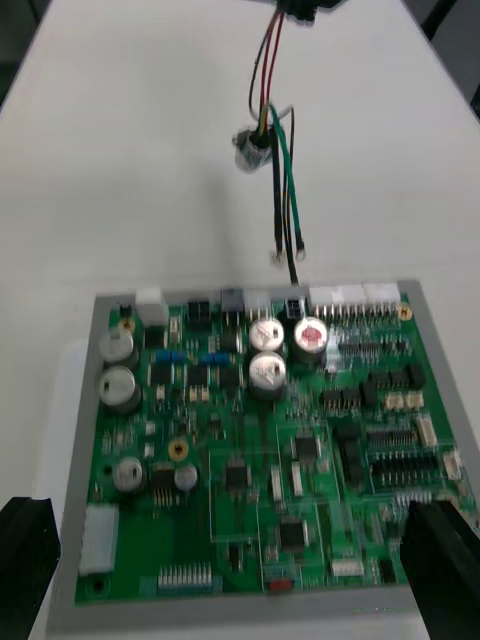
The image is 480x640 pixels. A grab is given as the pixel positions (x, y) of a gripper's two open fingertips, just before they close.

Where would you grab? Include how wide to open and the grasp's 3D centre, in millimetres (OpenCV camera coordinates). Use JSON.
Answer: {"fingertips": [[80, 487], [235, 466]], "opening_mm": 70, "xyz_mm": [-34, 70, 176]}

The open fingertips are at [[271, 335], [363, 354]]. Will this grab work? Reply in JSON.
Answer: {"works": false, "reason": "finger_hits_object"}

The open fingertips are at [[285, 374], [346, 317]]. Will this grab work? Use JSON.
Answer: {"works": false, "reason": "finger_hits_object"}

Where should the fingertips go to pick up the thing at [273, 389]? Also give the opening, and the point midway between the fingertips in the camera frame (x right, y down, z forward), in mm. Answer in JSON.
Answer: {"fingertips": [[221, 352], [351, 360]], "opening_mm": 67, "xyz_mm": [26, 18, 203]}

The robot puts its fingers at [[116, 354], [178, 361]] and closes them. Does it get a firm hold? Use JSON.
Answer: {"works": false, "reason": "misses"}

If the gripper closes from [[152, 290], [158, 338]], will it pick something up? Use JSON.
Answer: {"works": true}

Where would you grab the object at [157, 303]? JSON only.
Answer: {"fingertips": [[127, 297], [179, 335]]}

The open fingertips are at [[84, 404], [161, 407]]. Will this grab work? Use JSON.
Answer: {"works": true}

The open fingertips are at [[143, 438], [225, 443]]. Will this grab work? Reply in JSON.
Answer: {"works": false, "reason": "misses"}

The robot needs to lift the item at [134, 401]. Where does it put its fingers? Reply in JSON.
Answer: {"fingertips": [[69, 385], [181, 398]]}

